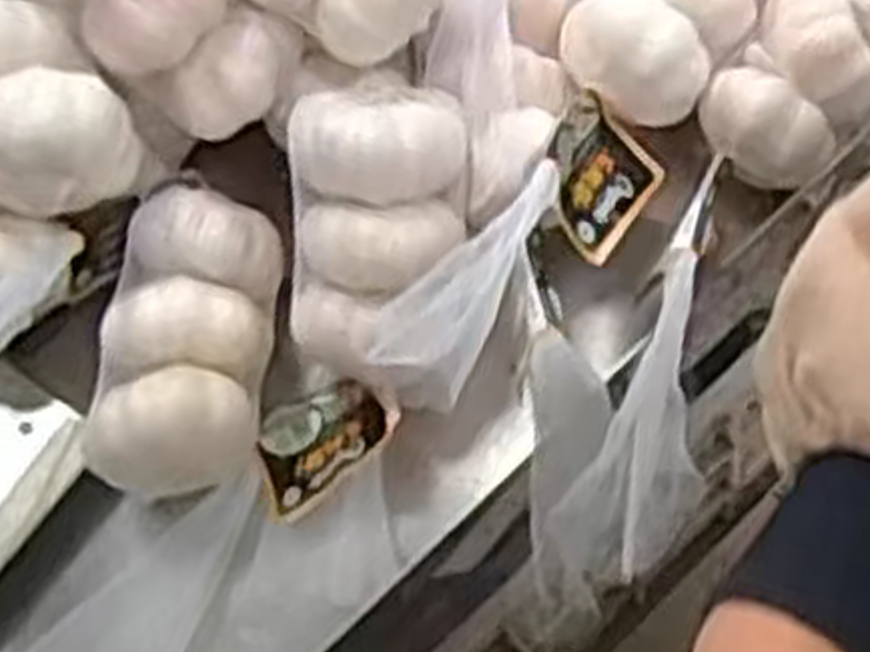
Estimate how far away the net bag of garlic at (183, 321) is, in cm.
58.1
